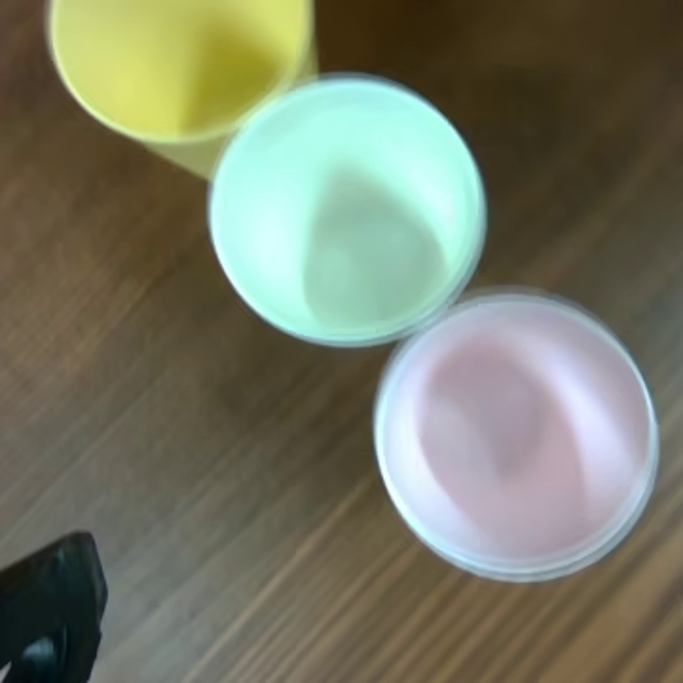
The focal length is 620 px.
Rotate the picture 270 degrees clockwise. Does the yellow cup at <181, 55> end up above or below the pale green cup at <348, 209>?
below
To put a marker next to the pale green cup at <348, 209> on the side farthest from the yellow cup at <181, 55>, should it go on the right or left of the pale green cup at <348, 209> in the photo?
right
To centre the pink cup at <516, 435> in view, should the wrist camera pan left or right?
right
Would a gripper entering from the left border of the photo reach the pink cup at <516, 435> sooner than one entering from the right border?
no
